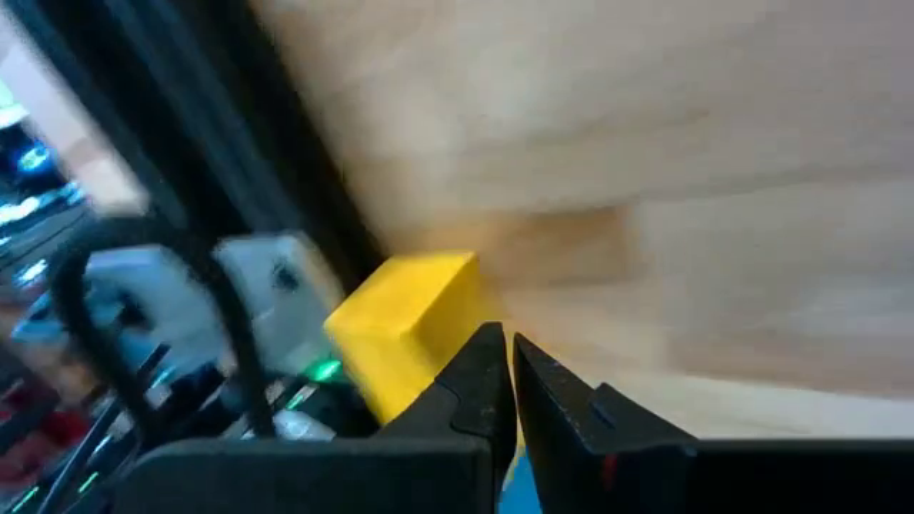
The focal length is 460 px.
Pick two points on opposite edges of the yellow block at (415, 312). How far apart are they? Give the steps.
Physical size ≈ 4.4 cm
Opposite edges: (352, 376), (475, 254)
Size in pixels = √((475 − 352)² + (376 − 254)²) = 173 px
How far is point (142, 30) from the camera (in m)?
0.103
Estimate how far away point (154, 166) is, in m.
0.137
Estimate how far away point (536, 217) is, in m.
0.102
